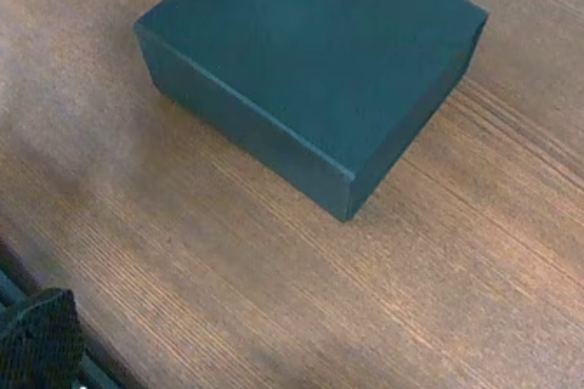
Counting only the direction the gripper points, the box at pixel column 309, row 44 is ahead of the jaw tips by 32.6 cm.
